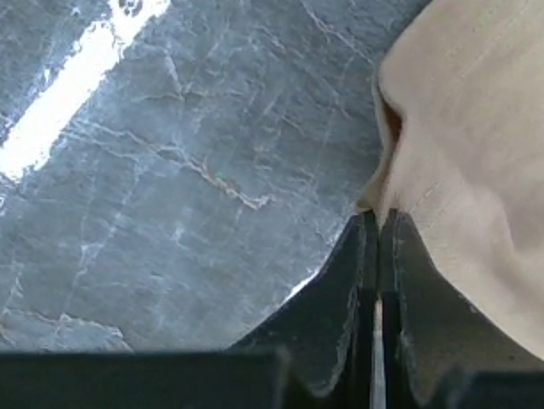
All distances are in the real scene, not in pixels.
Calculate the distance from the spot at 207,272 to the spot at 402,198.
=> 6.4cm.
Tell me the distance from the viewpoint to the spot at 144,9.
=> 19.5cm.
If I'm looking through this camera, how far away is the spot at 496,47?
=> 19.5cm.
Quick one: depth of the spot at 207,272?
=> 22.2cm.
How far back from the lens is the spot at 114,132?
=> 20.7cm.
distance camera the spot at 128,201
=> 21.4cm.
Estimate the distance from the camera to the spot at 402,198.
=> 20.9cm.
Depth of the spot at 41,192 from the viewer?
=> 21.3cm.
